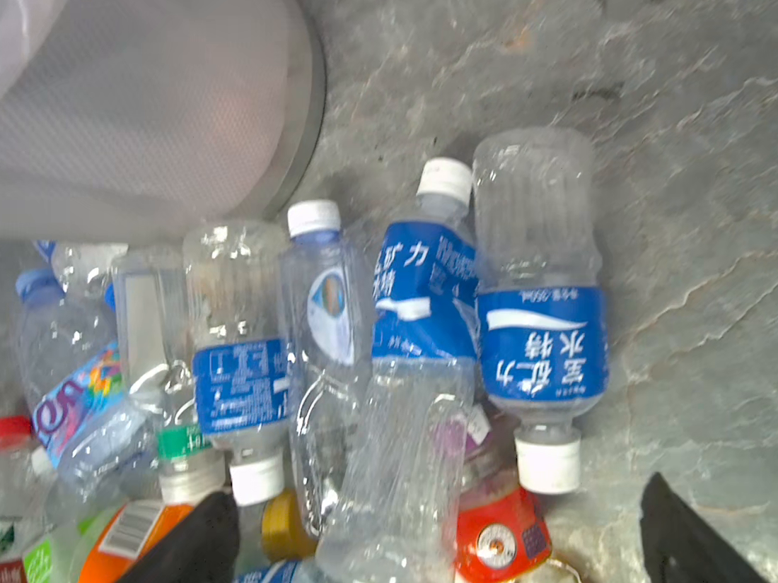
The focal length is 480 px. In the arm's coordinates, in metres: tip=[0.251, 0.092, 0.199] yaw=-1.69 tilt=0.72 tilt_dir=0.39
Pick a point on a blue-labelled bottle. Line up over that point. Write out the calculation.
Blue-labelled bottle: pixel (542, 304)
Going straight down, the gripper lands at: (549, 406)
Offset right in the image ≈ -0.001 m
Offset up in the image ≈ 0.043 m
Image right, in the arm's axes = (cos(yaw), sin(yaw)) = (cos(-1.69), sin(-1.69)) = (-0.119, -0.993)
Image up, in the arm's axes = (-sin(yaw), cos(yaw)) = (0.993, -0.119)
Move = offset right * image right + offset up * image up = -0.001 * (-0.119, -0.993) + 0.043 * (0.993, -0.119) = (0.043, -0.004) m
New position = tip + move = (0.251, 0.092) + (0.043, -0.004) = (0.294, 0.088) m
Distance to move = sqrt(0.043^2 + (-0.004)^2) = 0.043 m
Lined up already (within 0.02 m)? 0.043 >= 0.02, so no
